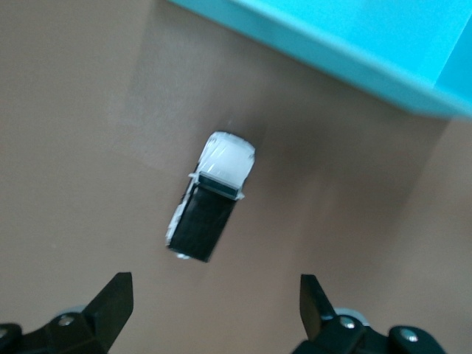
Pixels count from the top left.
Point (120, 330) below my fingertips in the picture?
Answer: yes
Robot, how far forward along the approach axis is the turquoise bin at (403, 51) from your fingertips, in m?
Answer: 0.148
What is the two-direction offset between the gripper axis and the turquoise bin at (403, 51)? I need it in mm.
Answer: right by 184, up by 175
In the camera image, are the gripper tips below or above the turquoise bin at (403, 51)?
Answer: below
